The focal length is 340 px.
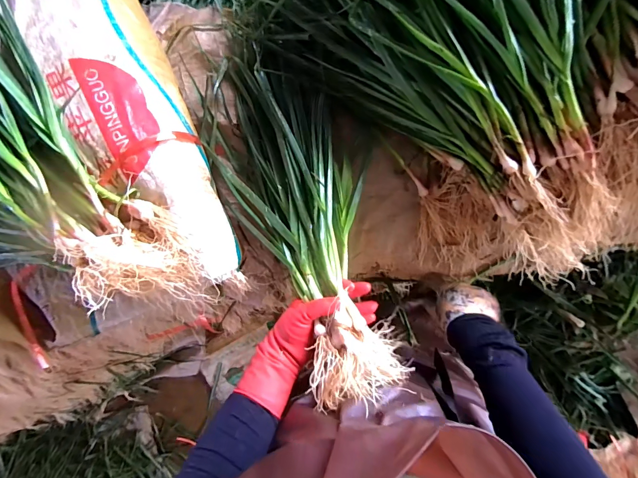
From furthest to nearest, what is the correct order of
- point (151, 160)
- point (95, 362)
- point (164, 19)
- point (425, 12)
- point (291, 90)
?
point (95, 362) → point (164, 19) → point (291, 90) → point (151, 160) → point (425, 12)

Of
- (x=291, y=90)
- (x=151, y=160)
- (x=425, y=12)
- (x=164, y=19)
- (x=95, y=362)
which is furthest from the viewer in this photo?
(x=95, y=362)

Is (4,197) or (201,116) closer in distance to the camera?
(4,197)

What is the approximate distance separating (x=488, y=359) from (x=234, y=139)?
0.50m

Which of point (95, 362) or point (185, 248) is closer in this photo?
point (185, 248)

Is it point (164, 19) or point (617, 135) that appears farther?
point (164, 19)

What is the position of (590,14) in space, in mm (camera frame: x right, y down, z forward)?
(302, -251, 387)

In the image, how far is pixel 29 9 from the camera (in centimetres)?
49.2

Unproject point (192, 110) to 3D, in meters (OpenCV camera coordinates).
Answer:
(-0.221, -0.223, 0.573)

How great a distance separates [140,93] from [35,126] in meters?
0.14

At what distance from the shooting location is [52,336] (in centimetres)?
59.6

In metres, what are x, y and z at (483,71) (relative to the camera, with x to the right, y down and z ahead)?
(0.192, -0.198, 0.405)

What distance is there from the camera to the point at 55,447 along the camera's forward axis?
4.677 feet

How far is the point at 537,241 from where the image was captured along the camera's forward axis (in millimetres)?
455

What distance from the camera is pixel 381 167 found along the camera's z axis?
1.790 feet

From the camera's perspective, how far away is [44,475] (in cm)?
142.3

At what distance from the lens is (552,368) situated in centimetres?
115.6

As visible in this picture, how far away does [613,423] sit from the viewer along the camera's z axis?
1.15m

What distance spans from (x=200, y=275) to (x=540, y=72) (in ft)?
1.61

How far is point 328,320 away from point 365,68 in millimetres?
361

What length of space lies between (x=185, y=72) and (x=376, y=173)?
0.38 m

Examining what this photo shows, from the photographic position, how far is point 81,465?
1445 mm

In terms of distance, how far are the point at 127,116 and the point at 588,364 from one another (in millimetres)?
1399
